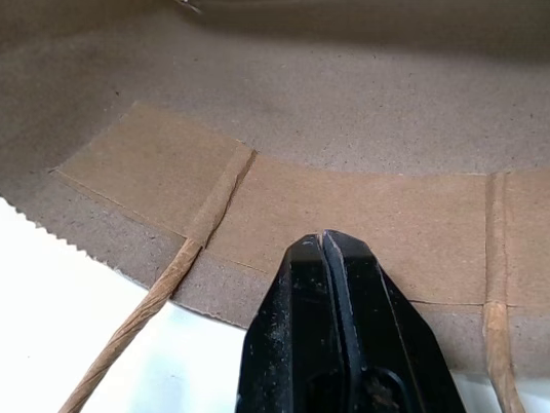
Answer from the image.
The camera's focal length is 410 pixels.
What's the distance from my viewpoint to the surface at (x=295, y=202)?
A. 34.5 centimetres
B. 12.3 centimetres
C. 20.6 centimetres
B

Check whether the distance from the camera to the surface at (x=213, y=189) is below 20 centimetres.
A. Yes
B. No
A

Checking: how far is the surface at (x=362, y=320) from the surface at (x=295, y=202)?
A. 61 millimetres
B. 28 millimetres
A

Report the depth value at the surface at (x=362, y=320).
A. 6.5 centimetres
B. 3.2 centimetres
A

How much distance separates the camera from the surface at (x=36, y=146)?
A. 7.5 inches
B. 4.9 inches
B

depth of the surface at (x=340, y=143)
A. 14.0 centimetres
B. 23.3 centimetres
A

